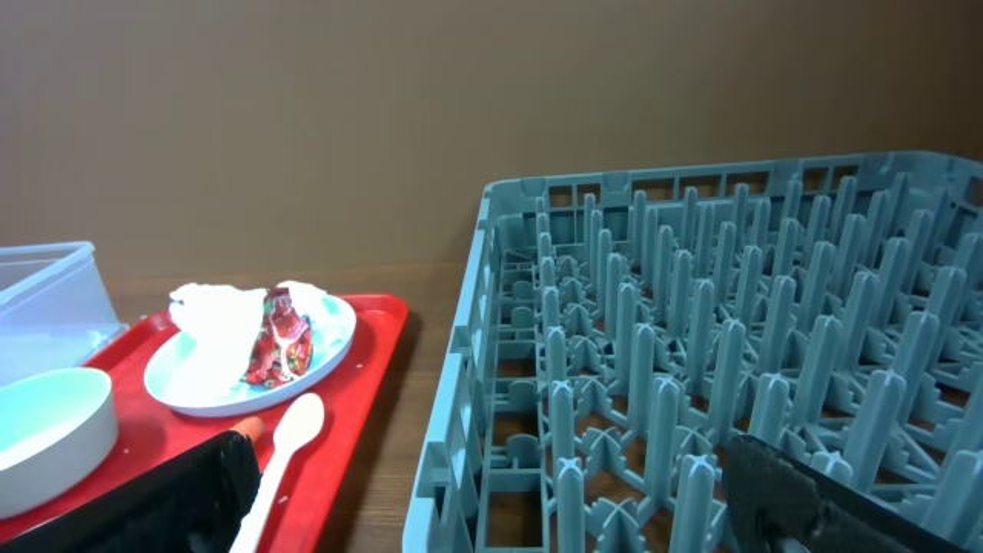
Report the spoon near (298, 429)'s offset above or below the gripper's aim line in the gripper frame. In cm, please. In the gripper's own frame, the vertical correction needed to align with the spoon near (298, 429) is 18.3 cm down.
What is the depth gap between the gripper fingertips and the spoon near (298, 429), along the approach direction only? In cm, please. 21.1 cm ahead.
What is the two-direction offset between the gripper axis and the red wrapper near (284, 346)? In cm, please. It's 18.5 cm to the left and 17.4 cm down in the gripper's frame.
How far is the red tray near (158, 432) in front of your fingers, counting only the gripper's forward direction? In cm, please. Something like 22.8 cm.
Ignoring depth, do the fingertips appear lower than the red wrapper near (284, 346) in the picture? Yes.
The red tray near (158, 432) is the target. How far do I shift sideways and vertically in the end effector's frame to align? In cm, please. To center the red tray near (158, 432) on the tool axis, the gripper moves 25.9 cm to the left and 20.2 cm down.
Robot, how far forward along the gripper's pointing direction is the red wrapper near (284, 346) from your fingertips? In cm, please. Around 30.9 cm to go.
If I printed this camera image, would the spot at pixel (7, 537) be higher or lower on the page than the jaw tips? The spot at pixel (7, 537) is lower in the camera image.
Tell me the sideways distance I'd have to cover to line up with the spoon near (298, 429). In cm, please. Looks like 13.9 cm to the left.
